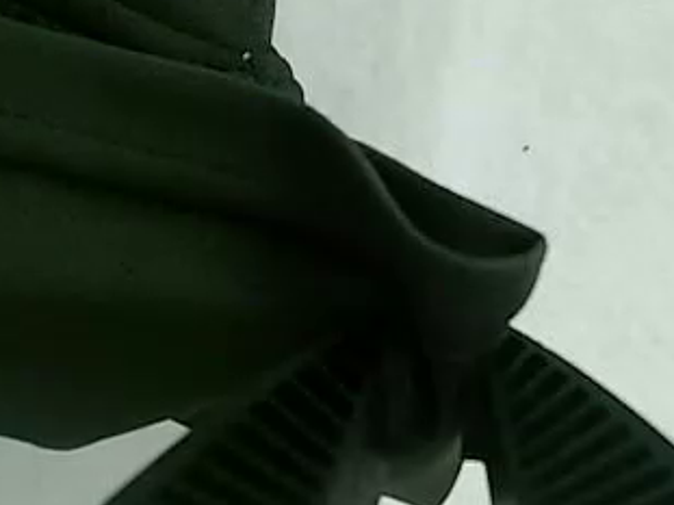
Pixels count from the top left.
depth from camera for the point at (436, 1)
6.7 inches
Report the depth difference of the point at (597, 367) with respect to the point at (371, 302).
1.9 inches
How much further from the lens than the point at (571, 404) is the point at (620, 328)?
2.9 inches
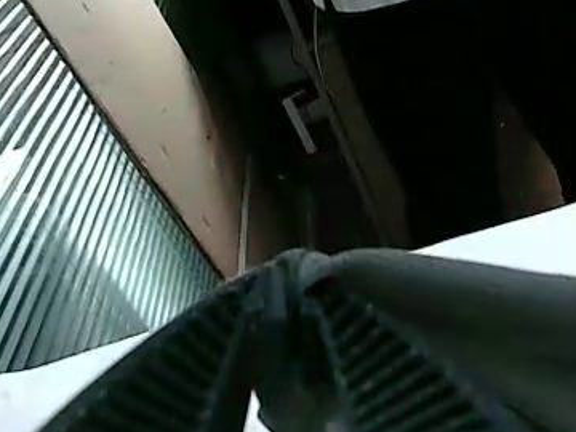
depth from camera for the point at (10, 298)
40.8 inches
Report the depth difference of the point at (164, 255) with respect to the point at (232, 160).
-22.8 inches
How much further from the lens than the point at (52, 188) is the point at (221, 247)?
21.6 inches
